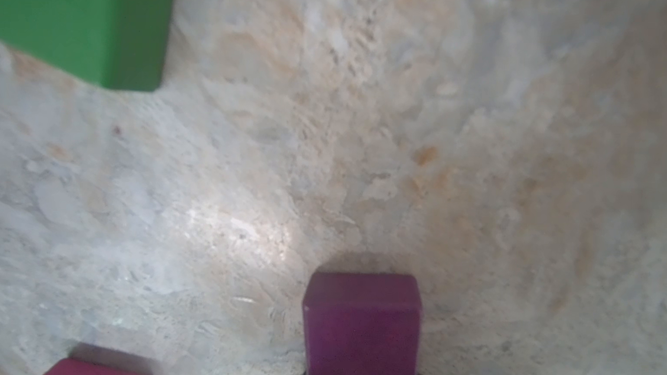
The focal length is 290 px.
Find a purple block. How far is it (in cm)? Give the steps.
Pixel: (361, 309)
Edges: (307, 369), (416, 369)
Size in the image = 416 − 307 = 109 px
Physical size ≈ 2.8 cm
Depth = focal length × physical size / size in the image = 290 × 2.8 / 109 = 7.4 cm
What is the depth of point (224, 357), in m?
0.099
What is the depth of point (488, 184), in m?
0.074
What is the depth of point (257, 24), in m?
0.064
